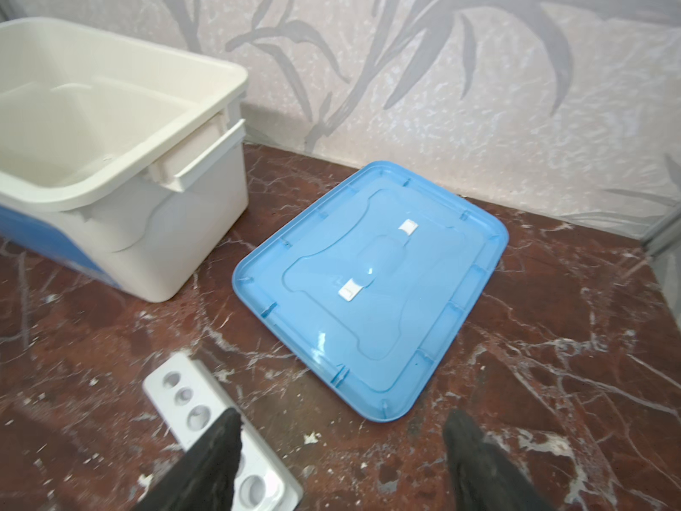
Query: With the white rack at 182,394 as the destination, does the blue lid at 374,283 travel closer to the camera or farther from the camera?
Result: closer
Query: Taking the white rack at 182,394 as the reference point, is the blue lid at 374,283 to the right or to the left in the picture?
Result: right
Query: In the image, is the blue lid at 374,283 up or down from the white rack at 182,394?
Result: up
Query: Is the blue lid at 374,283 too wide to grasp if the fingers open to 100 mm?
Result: Yes.
